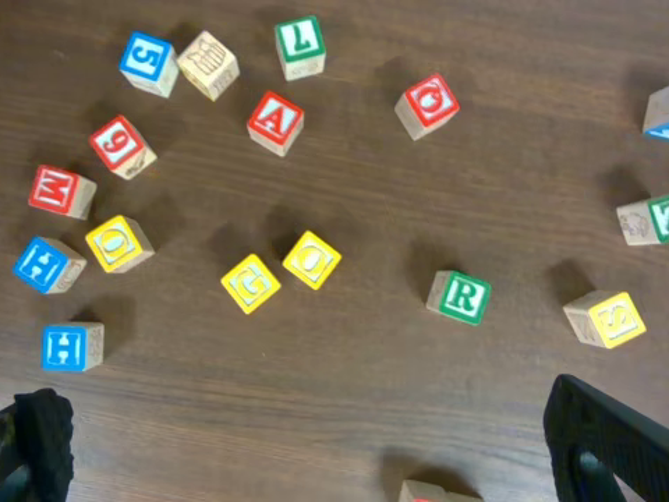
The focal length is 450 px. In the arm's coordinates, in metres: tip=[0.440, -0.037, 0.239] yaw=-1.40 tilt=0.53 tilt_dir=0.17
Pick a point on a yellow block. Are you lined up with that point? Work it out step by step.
Yellow block: at (252, 285)
Going straight down, the gripper lands at: (293, 322)
Gap right in the picture ≈ -0.028 m
Gap up in the picture ≈ 0.027 m
Picture right, in the arm's axes = (cos(yaw), sin(yaw)) = (cos(-1.40), sin(-1.40)) = (0.170, -0.985)
Picture up, in the arm's axes = (-sin(yaw), cos(yaw)) = (0.985, 0.170)
Move = gap right · picture right + gap up · picture up = -0.028 · (0.170, -0.985) + 0.027 · (0.985, 0.170) = (0.022, 0.032) m
Target = tip + move = (0.440, -0.037) + (0.022, 0.032) = (0.462, -0.005) m
Length of the move = √(0.022² + 0.032²) = 0.039 m
Lined up (within 0.02 m)? 0.039 ≥ 0.02, so no
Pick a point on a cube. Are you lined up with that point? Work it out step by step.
Cube: at (276, 119)
Going straight down, the gripper lands at: (293, 322)
Gap right in the picture ≈ -0.012 m
Gap up in the picture ≈ 0.142 m
Picture right, in the arm's axes = (cos(yaw), sin(yaw)) = (cos(-1.40), sin(-1.40)) = (0.170, -0.985)
Picture up, in the arm's axes = (-sin(yaw), cos(yaw)) = (0.985, 0.170)
Move = gap right · picture right + gap up · picture up = -0.012 · (0.170, -0.985) + 0.142 · (0.985, 0.170) = (0.138, 0.036) m
Target = tip + move = (0.440, -0.037) + (0.138, 0.036) = (0.578, -0.001) m
Length of the move = √(0.138² + 0.036²) = 0.143 m
Lined up (within 0.02 m)? 0.143 ≥ 0.02, so no
